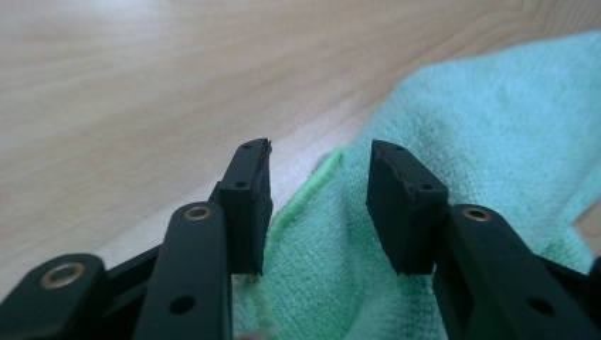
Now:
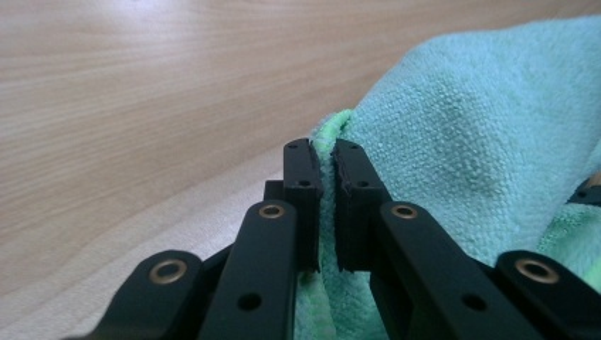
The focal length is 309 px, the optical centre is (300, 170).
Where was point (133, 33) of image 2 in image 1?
[87, 37]
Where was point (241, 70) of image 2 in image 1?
[208, 72]
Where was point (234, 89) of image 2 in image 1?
[202, 96]
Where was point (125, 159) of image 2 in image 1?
[90, 183]
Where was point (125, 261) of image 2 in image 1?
hidden
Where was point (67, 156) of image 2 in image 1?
[25, 186]
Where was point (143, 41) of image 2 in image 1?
[99, 47]
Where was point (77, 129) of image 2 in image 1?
[34, 154]
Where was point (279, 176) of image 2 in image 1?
hidden
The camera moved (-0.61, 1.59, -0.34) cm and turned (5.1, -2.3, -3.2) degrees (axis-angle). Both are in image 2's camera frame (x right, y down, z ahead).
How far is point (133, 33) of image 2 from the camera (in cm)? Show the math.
Same point in image 1: (87, 37)
Lens distortion: small
Without the rotation = (87, 37) rotated by (-5.1, 2.3, 3.2) degrees = (118, 61)
Shift in y = 61 - 33 = 28 px
Pixels from centre = 61 - 170 = -109 px
Depth = (focal length * move down - pixels from centre * move ahead) / shift = (309 * 1.59 - (-109) * (-0.34)) / 28 = (491.31 - 37.06) / 28 = 454.25 / 28 = 16.2 cm
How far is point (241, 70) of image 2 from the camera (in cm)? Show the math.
Same point in image 1: (208, 72)
Lens distortion: small
Without the rotation = (208, 72) rotated by (-5.1, 2.3, 3.2) degrees = (228, 98)
Shift in y = 98 - 70 = 28 px
Pixels from centre = 98 - 170 = -72 px
Depth = (focal length * move down - pixels from centre * move ahead) / shift = (309 * 1.59 - (-72) * (-0.34)) / 28 = (491.31 - 24.48) / 28 = 466.83 / 28 = 16.7 cm
